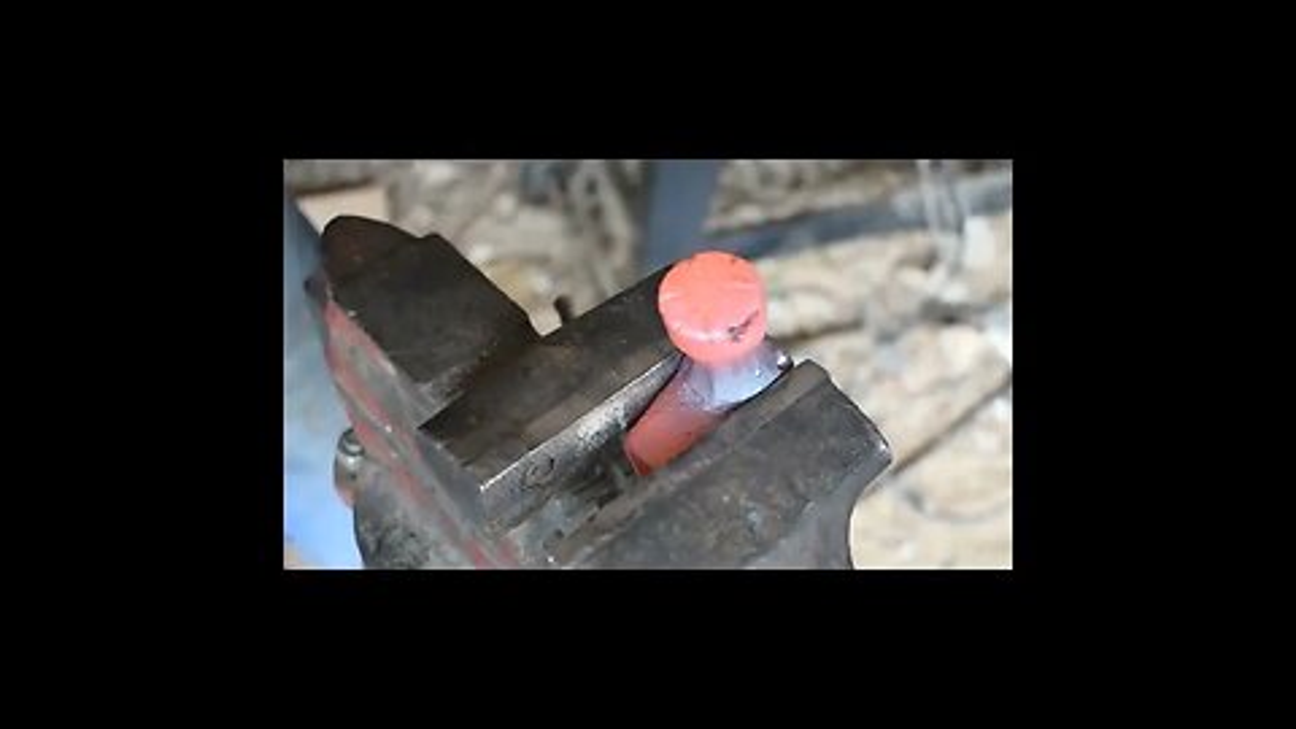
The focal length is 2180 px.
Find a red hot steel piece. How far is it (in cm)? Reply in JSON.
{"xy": [708, 355], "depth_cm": 64.4}
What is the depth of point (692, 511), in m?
0.646
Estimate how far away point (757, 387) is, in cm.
67.5
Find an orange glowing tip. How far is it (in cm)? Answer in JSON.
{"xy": [714, 306], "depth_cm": 63.4}
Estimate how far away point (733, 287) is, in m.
0.635
